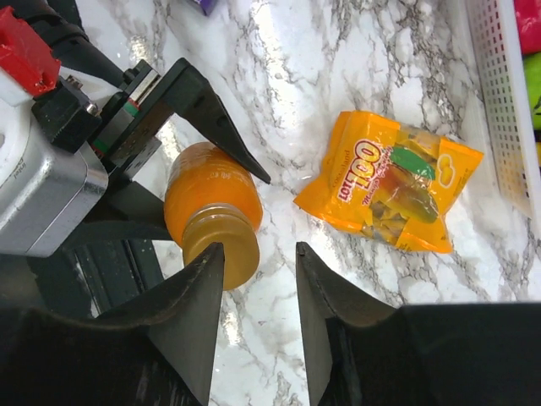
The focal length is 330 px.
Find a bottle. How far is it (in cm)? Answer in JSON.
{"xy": [213, 205], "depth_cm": 18.6}
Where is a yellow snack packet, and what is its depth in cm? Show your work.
Position in the image: (391, 178)
Edge pixels: (323, 160), (452, 203)
Apparent size = sqrt((452 - 323)^2 + (203 - 160)^2) = 136 px
Real size: about 15.0 cm
Distance from the camera = focal length * real size / apparent size = 330 * 15.0 / 136 = 36.4 cm
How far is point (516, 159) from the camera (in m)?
0.363
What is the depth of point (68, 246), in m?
0.166
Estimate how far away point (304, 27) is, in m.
0.392
